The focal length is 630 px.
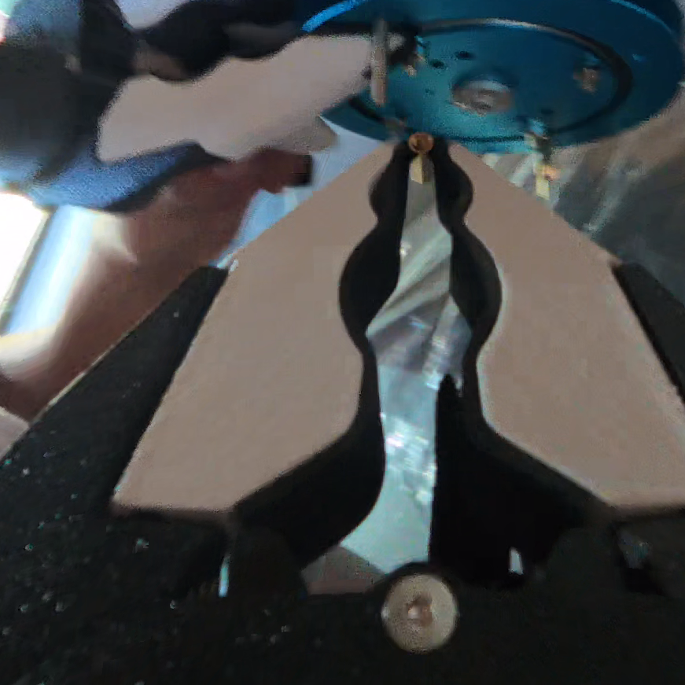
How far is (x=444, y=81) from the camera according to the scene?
175 millimetres

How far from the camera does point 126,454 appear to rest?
0.250 ft

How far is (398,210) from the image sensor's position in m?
0.118

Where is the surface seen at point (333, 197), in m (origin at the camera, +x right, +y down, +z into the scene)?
(-0.001, -0.026, 0.109)

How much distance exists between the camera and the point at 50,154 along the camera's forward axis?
20.3 cm

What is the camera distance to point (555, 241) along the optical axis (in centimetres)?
9.5

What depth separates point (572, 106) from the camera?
0.597 feet

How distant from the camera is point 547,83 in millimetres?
169

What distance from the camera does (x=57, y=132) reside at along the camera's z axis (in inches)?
7.94

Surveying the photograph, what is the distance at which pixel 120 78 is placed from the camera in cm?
20.9

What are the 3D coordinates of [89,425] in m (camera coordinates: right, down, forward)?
(-0.028, 0.008, 0.080)
